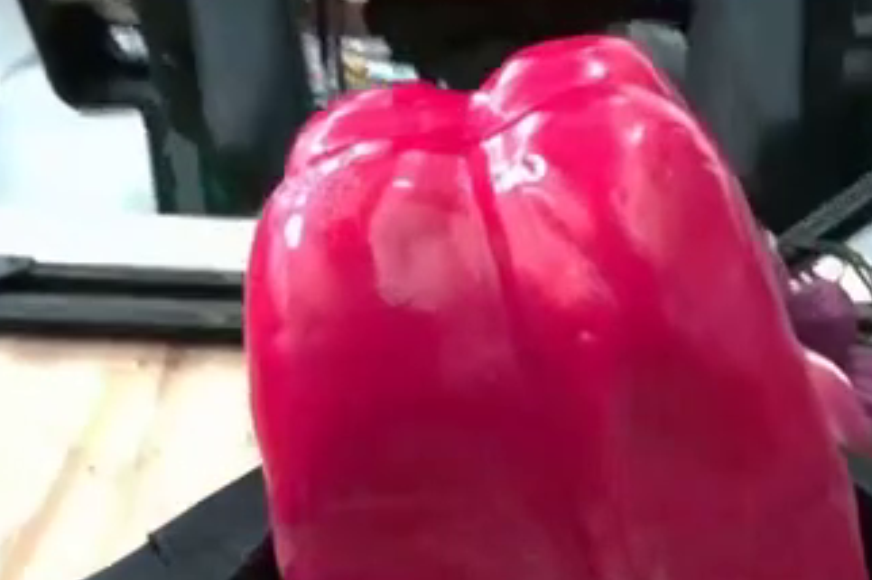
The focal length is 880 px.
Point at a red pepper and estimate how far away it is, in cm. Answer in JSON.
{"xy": [559, 483], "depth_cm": 7.2}
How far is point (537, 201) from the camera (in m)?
0.073
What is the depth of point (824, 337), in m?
0.480
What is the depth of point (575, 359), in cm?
7.0
